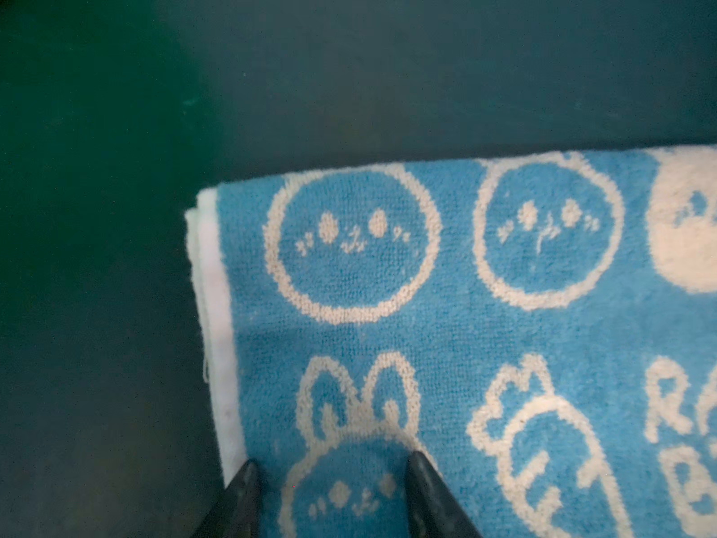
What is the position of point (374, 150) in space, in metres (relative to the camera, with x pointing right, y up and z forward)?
(0.005, 0.040, 0.112)

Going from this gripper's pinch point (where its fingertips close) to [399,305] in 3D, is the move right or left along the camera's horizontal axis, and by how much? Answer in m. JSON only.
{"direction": "right", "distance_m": 0.020}

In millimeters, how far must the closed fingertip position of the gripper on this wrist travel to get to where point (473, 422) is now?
45

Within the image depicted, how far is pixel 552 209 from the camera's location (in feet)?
0.326

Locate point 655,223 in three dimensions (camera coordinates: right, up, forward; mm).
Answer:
(94, 13, 105)

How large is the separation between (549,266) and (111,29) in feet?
0.532

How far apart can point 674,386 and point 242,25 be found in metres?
0.184

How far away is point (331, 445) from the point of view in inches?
3.33

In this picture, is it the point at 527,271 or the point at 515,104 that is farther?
the point at 515,104

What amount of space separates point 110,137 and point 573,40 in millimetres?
178

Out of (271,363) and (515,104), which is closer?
(271,363)

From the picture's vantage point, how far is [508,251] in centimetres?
9.7

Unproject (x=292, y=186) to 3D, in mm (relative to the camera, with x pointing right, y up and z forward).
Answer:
(-20, 22, 88)

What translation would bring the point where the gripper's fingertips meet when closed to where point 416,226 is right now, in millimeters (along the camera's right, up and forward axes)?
(26, 67, 2)

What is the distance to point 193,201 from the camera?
0.322ft

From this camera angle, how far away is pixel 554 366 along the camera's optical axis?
0.317 ft

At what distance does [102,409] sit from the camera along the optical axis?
0.085 meters

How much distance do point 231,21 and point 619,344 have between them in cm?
16.5

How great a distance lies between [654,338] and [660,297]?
12mm

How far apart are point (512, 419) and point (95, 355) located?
0.428 ft

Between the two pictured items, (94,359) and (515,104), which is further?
(515,104)

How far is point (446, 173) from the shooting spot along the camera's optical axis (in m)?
0.097

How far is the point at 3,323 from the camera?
0.271ft

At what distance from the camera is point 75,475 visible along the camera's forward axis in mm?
81
